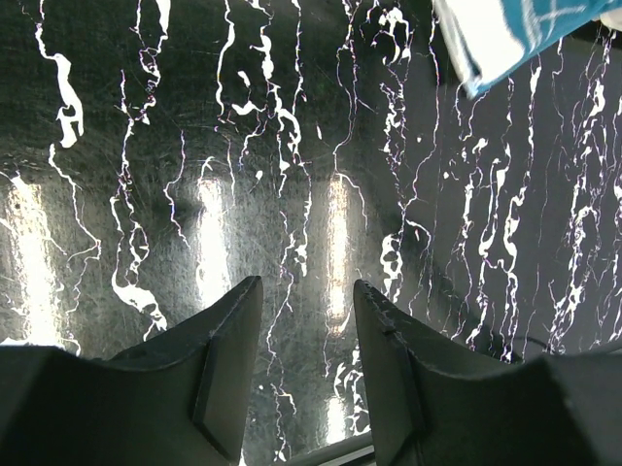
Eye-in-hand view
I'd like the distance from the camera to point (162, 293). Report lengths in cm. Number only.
26.7

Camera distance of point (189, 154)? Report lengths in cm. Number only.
25.8

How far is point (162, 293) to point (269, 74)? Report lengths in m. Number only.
0.175

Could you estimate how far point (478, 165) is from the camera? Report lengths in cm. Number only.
38.4

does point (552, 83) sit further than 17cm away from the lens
Yes.

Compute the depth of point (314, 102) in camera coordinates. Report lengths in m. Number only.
0.292

